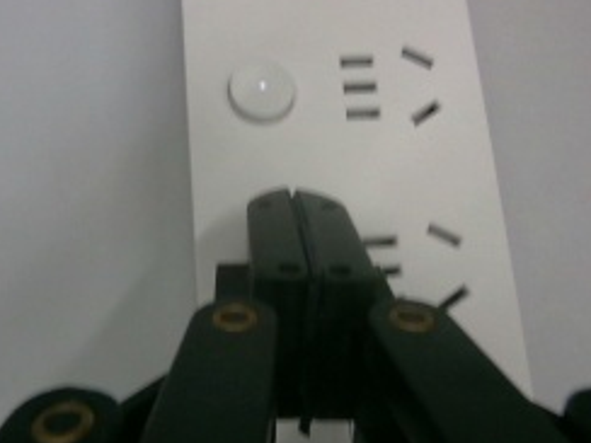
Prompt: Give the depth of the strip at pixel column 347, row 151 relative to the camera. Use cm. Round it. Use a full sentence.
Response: From the viewpoint of this photo, the strip at pixel column 347, row 151 is 12 centimeters away.

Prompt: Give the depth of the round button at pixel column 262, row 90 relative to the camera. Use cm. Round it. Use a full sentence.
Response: From the viewpoint of this photo, the round button at pixel column 262, row 90 is 12 centimeters away.

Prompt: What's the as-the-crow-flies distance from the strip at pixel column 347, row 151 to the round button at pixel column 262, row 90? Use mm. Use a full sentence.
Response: The direct distance between the strip at pixel column 347, row 151 and the round button at pixel column 262, row 90 works out to 23 millimeters.

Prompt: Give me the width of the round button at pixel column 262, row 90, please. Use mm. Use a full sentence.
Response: The width of the round button at pixel column 262, row 90 is 14 millimeters.

